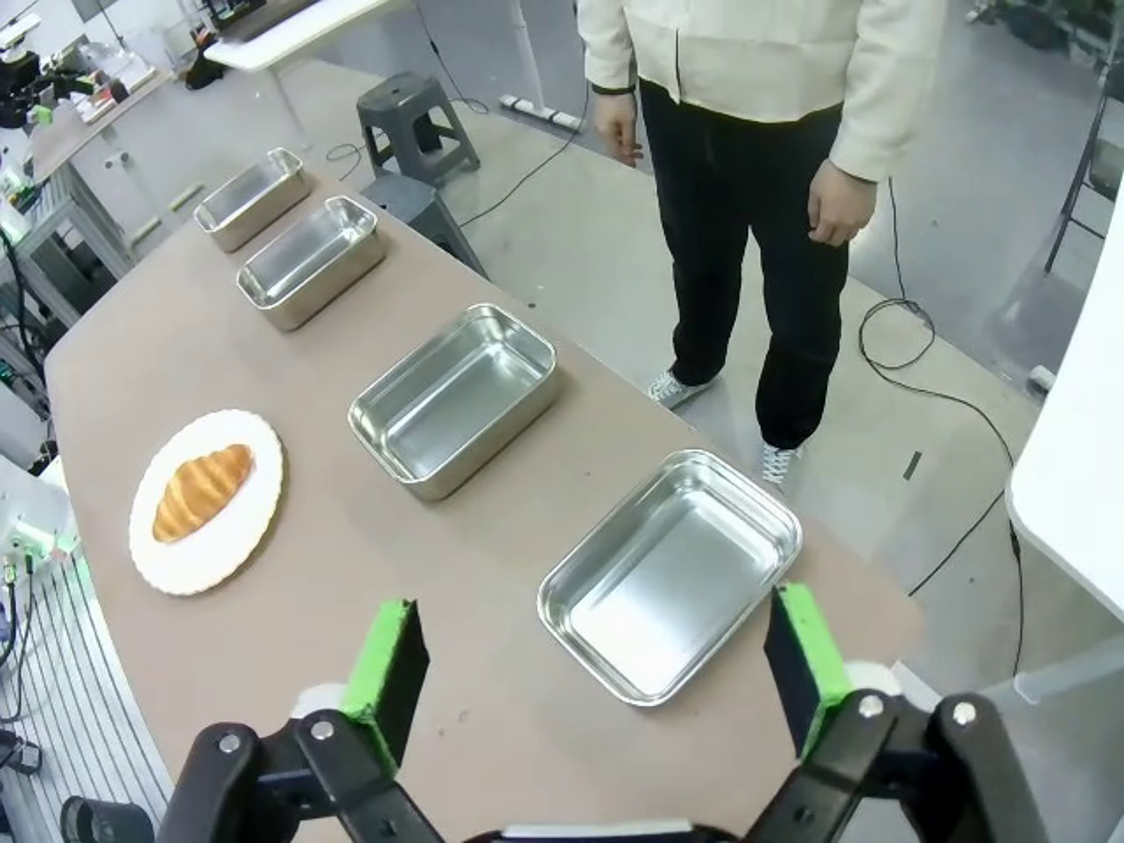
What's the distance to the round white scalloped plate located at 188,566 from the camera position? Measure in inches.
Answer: 22.5
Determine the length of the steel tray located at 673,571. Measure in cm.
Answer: 18.9
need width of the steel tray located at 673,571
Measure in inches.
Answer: 5.2
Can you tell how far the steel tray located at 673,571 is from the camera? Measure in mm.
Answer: 498
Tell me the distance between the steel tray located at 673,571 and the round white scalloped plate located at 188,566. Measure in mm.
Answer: 483
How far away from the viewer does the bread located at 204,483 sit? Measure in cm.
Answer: 59.6
